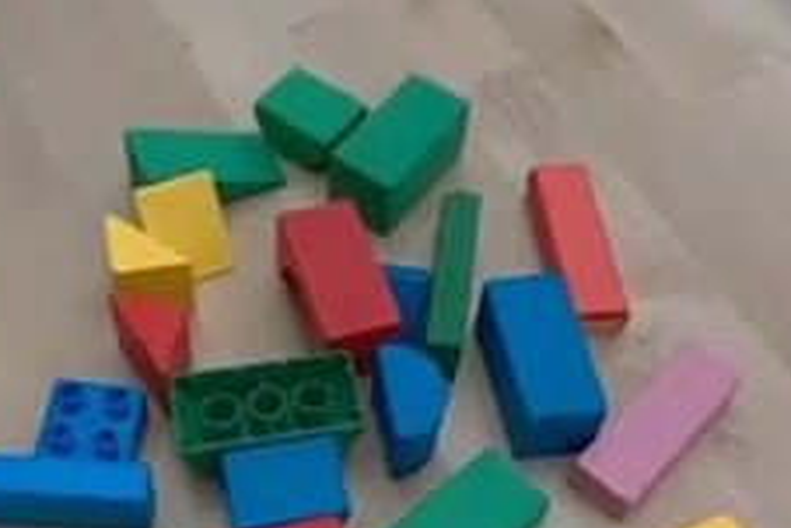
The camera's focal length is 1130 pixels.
Question: Which way should someone move the pink bar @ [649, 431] so it appears centred left-to-right in the photo, with the camera unchanged?
(A) right
(B) left
Answer: (B)

Question: I need to know whether the stray blue block @ [533, 340] is too wide for fingers that open to 0.88 inches. Is it?
(A) Yes
(B) No
Answer: (A)

Question: Which way sideways should the stray blue block @ [533, 340] move so that it sits halfway across the photo horizontally?
(A) left
(B) right
Answer: (A)

Question: Going by the photo, to move the long green block @ [169, 152] to where the pink bar is, would you go right or left?
(A) left
(B) right
Answer: (B)

Question: Is the stray blue block @ [533, 340] down or up from the pink bar as it appears in the image?
(A) down
(B) up
Answer: (B)

Question: If someone slid the pink bar over to the long green block @ [169, 152], would it travel up or down in the frame?
(A) down
(B) up
Answer: (B)

